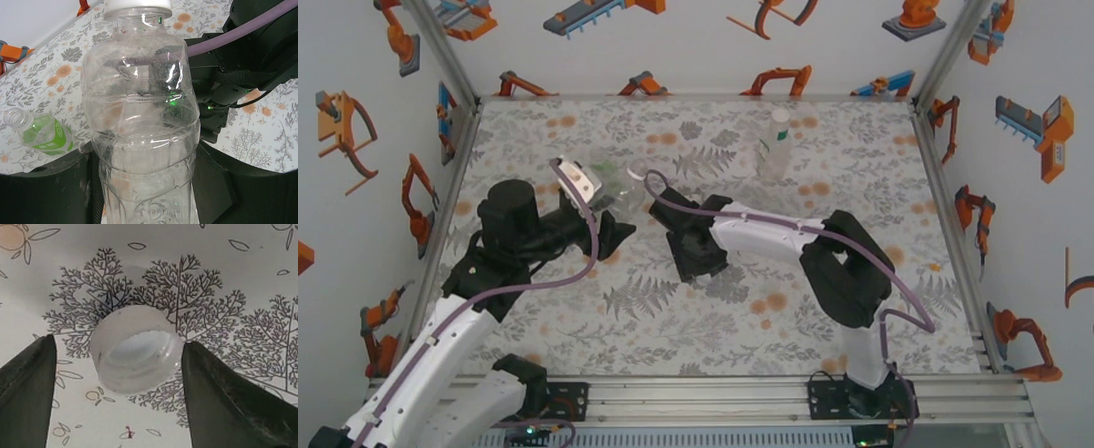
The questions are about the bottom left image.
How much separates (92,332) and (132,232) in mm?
44

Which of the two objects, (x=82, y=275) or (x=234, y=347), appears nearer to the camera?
(x=82, y=275)

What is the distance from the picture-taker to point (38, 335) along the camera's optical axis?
162mm

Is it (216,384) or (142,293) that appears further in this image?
(142,293)

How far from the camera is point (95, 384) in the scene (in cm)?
17.9

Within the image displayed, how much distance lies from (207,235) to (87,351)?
6.4 centimetres

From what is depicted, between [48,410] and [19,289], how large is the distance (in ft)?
0.143

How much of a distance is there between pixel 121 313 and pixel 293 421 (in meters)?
0.080

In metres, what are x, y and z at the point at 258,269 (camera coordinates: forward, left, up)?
(0.148, -0.037, 0.022)

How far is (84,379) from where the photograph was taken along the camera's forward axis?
177 mm

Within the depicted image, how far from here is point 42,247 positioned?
13.8 centimetres

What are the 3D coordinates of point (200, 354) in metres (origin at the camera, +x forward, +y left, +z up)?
(0.126, -0.014, -0.005)

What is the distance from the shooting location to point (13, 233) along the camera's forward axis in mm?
134

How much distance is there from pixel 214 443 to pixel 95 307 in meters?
0.073

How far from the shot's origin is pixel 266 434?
0.072m

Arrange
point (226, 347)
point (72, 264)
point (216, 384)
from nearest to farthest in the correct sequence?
point (216, 384)
point (72, 264)
point (226, 347)

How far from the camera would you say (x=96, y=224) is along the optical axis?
0.439 ft

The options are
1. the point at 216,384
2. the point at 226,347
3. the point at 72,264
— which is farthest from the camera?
the point at 226,347

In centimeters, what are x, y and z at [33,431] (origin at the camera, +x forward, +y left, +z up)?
(11.2, 3.0, -2.4)

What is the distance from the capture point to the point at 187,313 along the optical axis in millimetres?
158

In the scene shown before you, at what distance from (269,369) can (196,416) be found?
0.068 m

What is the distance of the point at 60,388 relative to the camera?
0.590 ft
